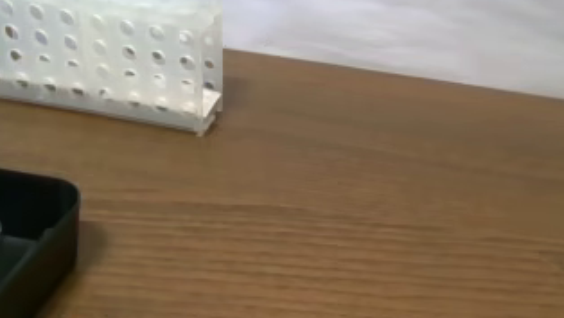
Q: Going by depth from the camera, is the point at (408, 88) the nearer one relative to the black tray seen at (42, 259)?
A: No
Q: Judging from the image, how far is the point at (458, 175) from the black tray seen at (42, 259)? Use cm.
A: 30.0 centimeters
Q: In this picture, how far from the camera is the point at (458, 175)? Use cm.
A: Depth: 46.1 centimeters.
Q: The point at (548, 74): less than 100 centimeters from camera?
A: Yes
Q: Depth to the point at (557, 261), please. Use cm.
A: 37.4 centimeters from the camera.
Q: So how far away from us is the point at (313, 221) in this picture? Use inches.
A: Depth: 15.8 inches.
